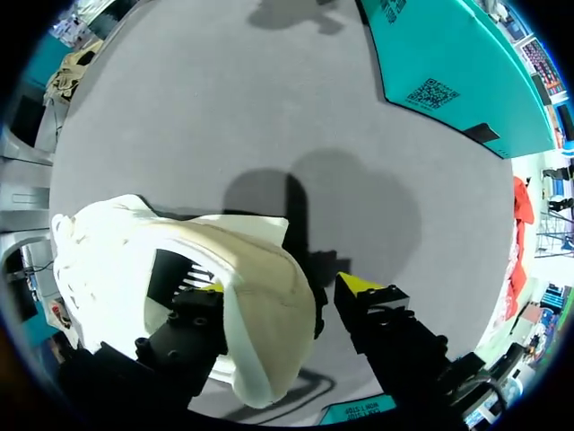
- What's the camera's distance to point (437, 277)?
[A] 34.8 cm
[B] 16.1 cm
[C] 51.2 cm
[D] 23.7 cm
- [B]
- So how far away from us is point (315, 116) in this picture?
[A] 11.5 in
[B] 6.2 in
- [B]
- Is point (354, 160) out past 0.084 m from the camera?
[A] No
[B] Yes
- [B]
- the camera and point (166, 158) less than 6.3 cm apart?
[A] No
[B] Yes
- [A]
